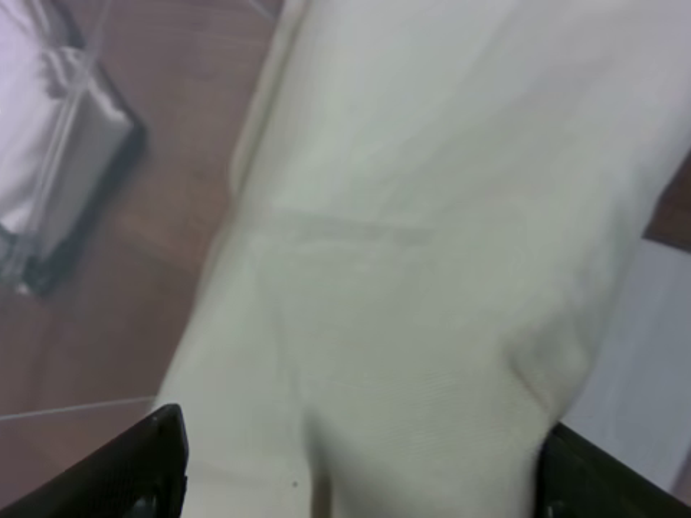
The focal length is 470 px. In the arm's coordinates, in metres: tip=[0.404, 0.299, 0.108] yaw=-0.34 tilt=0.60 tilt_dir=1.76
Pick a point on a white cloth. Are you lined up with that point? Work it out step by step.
White cloth: pixel (471, 134)
Spot straight below the gripper: (424, 378)
Offset right in the picture ≈ 0.015 m
Offset up in the picture ≈ 0.086 m
Picture right, in the arm's axes = (cos(yaw), sin(yaw)) = (cos(-0.34), sin(-0.34)) = (0.943, -0.333)
Picture up, in the arm's axes = (-sin(yaw), cos(yaw)) = (0.333, 0.943)
Move = offset right × picture right + offset up × picture up = 0.015 × (0.943, -0.333) + 0.086 × (0.333, 0.943) = (0.043, 0.076) m
Target = tip + move = (0.404, 0.299) + (0.043, 0.076) = (0.447, 0.375) m
Distance to move = √(0.043² + 0.076²) = 0.087 m
Lined up (within 0.02 m)? 0.087 ≥ 0.02, so no
